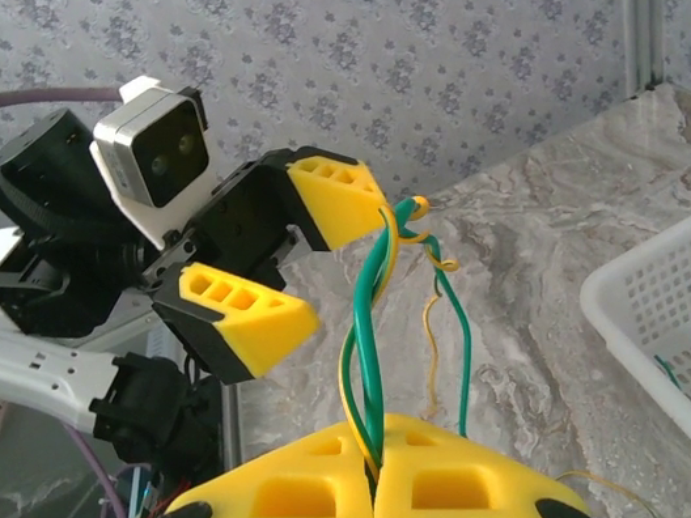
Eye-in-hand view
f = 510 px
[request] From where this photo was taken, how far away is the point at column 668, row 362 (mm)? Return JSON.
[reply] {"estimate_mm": 437}
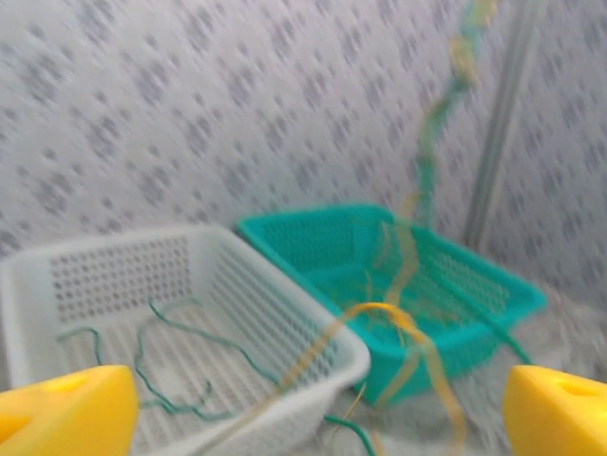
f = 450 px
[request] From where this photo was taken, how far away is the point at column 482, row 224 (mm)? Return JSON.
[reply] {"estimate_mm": 949}
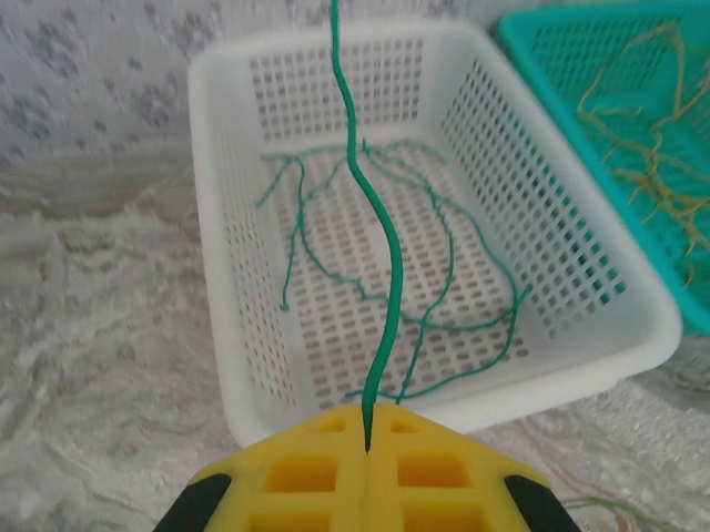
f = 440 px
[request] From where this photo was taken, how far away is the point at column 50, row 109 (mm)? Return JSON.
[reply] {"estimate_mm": 413}
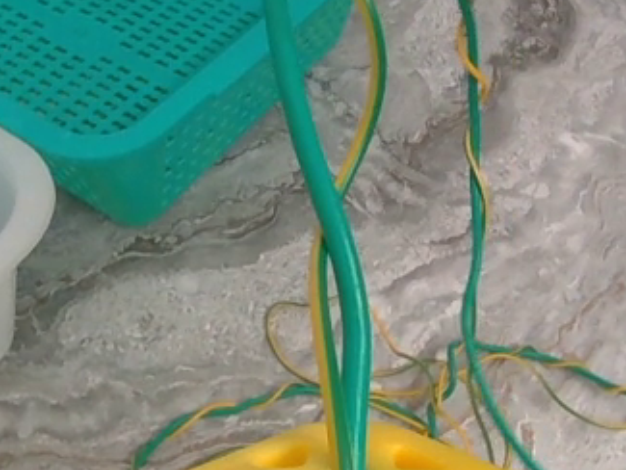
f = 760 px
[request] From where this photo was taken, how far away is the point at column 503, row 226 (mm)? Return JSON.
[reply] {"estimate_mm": 403}
